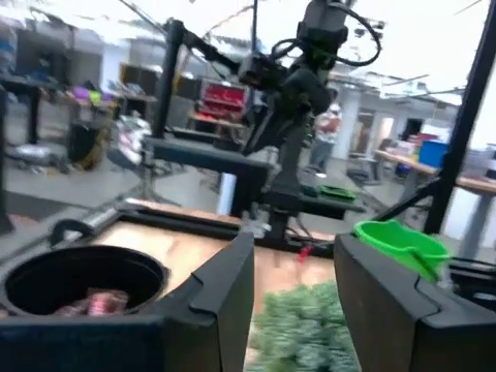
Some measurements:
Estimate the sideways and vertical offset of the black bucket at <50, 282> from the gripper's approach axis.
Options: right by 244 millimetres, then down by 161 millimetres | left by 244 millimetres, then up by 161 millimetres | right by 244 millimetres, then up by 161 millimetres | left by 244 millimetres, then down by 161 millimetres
left by 244 millimetres, then down by 161 millimetres
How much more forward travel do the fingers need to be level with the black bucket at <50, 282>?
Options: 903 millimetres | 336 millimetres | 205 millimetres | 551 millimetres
205 millimetres
